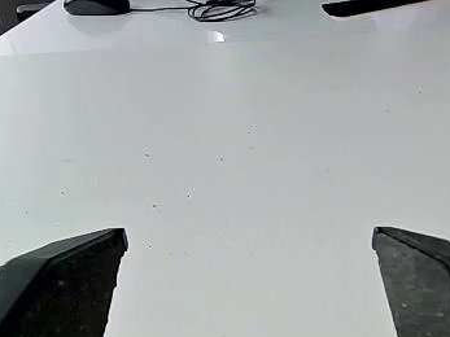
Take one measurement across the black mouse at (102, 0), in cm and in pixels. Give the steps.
Actual size ≈ 12.0 cm
Opposite edges: (65, 0), (129, 0)
Apparent size = 129 − 65 = 64 px
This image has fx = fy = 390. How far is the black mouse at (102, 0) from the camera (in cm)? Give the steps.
Distance = focal length × actual size ÷ apparent size = 390 × 12.0 ÷ 64 = 73.1 cm
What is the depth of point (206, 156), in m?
0.306
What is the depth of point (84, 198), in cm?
27.4
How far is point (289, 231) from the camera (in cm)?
23.0
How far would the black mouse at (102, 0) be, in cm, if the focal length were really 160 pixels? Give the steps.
Distance = focal length × actual size ÷ apparent size = 160 × 12.0 ÷ 64 = 30.0 cm
